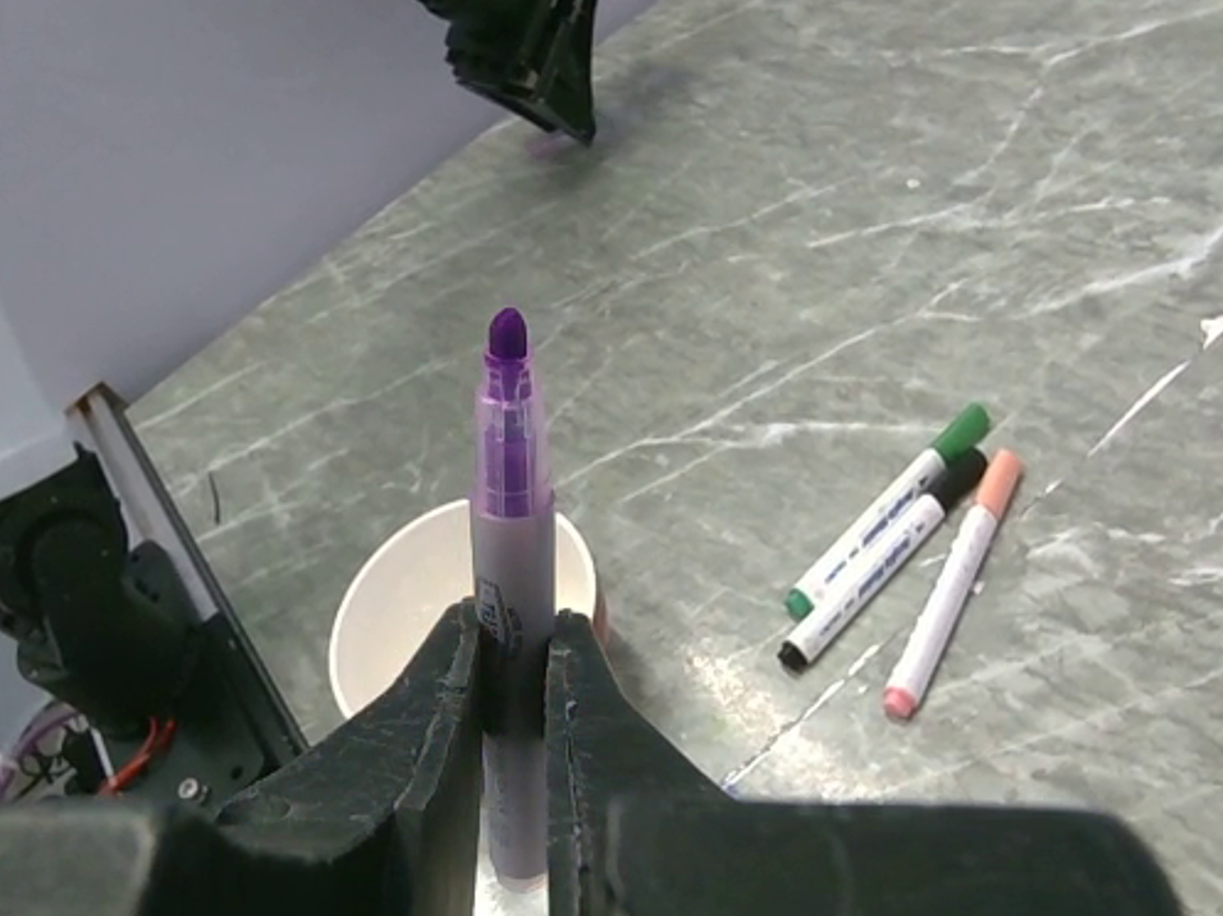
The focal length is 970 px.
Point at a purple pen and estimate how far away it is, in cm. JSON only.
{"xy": [515, 501], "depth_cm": 12.1}
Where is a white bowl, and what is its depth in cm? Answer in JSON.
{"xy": [417, 574], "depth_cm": 42.3}
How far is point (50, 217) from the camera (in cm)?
62.8
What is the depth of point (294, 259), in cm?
73.0
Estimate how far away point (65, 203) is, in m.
0.63
